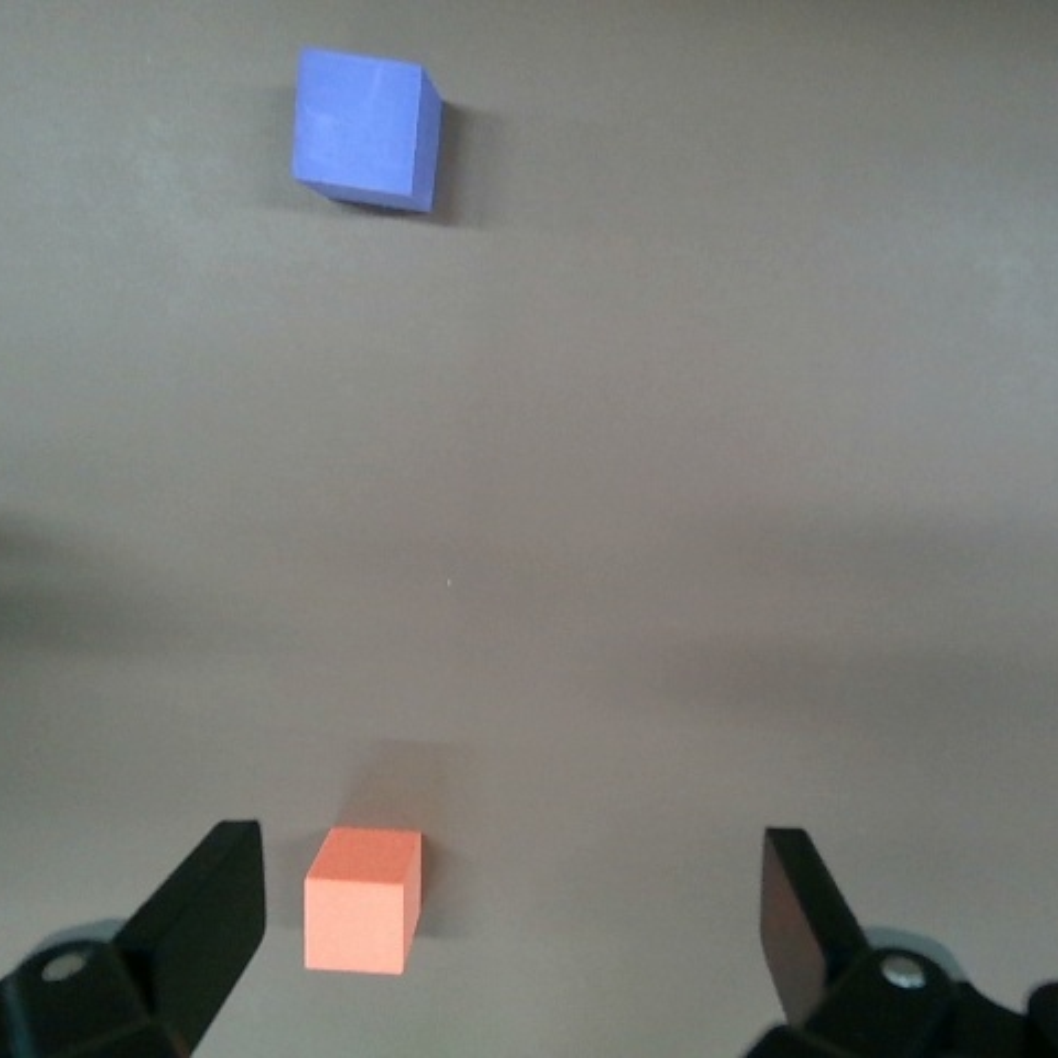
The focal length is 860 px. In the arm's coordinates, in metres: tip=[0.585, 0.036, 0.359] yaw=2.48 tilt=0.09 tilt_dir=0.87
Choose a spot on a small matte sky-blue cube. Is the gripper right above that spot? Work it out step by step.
Small matte sky-blue cube: pixel (366, 111)
Spot straight below the gripper: (554, 510)
Gap right in the image ≈ -0.084 m
Gap up in the image ≈ 0.209 m
Image right, in the arm's axes = (cos(yaw), sin(yaw)) = (cos(2.48), sin(2.48)) = (-0.789, 0.614)
Image up, in the arm's axes = (-sin(yaw), cos(yaw)) = (-0.614, -0.789)
Move = gap right × image right + gap up × image up = -0.084 × (-0.789, 0.614) + 0.209 × (-0.614, -0.789) = (-0.062, -0.216) m
Target = tip + move = (0.585, 0.036) + (-0.062, -0.216) = (0.523, -0.180) m
Length of the move = √((-0.062)² + (-0.216)²) = 0.225 m
Lined up (within 0.02 m)? 0.225 ≥ 0.02, so no
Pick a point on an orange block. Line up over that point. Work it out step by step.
Orange block: pixel (362, 880)
Spot straight below the gripper: (554, 510)
Gap right in the image ≈ -0.122 m
Gap up in the image ≈ -0.222 m
Image right, in the arm's axes = (cos(yaw), sin(yaw)) = (cos(2.48), sin(2.48)) = (-0.789, 0.614)
Image up, in the arm's axes = (-sin(yaw), cos(yaw)) = (-0.614, -0.789)
Move = gap right × image right + gap up × image up = -0.122 × (-0.789, 0.614) + (-0.222) × (-0.614, -0.789) = (0.233, 0.100) m
Target = tip + move = (0.585, 0.036) + (0.233, 0.100) = (0.818, 0.136) m
Length of the move = √(0.233² + 0.100²) = 0.254 m
Lined up before moving (within 0.02 m)? 0.254 ≥ 0.02, so no
